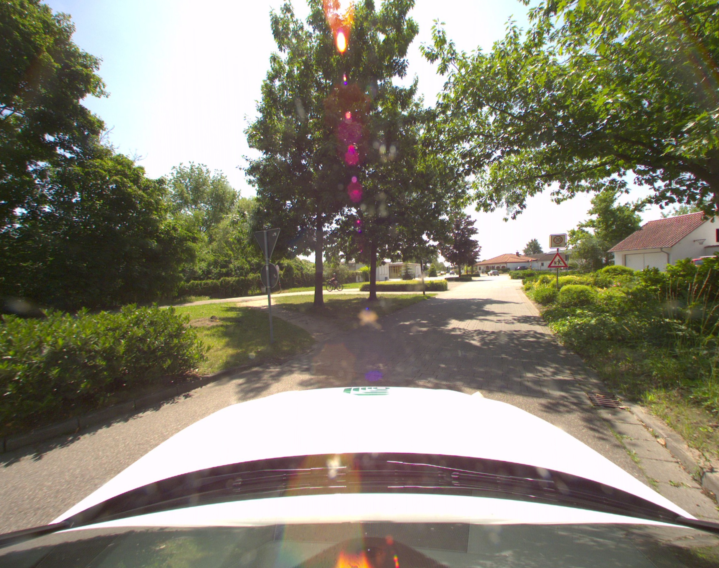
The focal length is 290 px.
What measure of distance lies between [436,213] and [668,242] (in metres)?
21.4

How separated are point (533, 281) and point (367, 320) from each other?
1629cm

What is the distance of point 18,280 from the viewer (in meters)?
11.9

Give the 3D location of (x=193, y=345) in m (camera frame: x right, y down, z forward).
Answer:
(-2.60, 0.96, 4.55)

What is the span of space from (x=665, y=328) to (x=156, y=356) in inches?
305

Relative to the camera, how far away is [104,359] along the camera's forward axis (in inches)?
136

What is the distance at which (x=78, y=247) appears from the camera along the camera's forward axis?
12.9 meters

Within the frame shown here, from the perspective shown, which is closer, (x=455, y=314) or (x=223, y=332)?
(x=223, y=332)

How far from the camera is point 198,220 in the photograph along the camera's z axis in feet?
64.0

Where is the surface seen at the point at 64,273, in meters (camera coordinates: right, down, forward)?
(-13.25, -0.46, 13.03)

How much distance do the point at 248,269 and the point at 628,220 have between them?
35580mm

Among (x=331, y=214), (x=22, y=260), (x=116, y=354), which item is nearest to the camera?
(x=116, y=354)

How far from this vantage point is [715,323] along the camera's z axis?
4304 mm

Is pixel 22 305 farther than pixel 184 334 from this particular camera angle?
Yes

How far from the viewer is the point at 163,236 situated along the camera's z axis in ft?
56.4

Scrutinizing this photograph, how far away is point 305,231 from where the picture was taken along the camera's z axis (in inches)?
553

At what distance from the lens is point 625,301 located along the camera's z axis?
26.1 feet

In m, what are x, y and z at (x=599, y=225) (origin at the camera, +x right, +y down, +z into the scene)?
(24.47, -5.84, 28.79)

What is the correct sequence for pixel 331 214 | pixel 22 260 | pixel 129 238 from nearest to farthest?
pixel 331 214, pixel 22 260, pixel 129 238

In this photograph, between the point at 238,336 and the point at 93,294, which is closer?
the point at 238,336

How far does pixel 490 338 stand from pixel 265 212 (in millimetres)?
8791

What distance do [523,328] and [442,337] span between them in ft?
8.17

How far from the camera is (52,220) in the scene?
1411 centimetres
